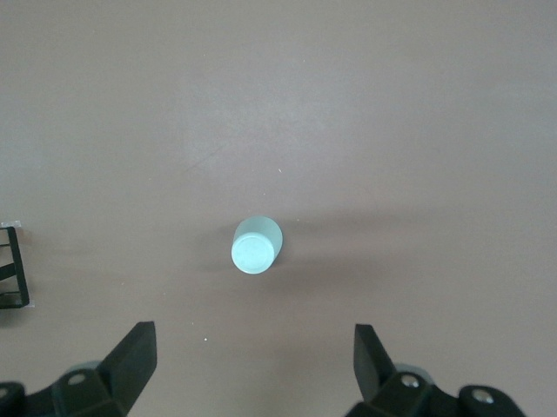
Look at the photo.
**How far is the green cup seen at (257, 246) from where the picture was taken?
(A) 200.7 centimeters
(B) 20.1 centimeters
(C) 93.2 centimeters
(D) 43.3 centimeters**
(D)

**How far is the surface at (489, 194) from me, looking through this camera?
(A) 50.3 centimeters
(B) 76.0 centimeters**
(A)

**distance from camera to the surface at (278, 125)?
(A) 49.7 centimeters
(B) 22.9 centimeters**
(A)

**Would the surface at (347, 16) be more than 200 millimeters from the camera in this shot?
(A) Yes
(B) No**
(A)

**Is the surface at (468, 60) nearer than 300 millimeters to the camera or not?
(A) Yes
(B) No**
(B)

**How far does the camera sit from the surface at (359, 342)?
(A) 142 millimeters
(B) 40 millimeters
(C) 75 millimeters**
(A)

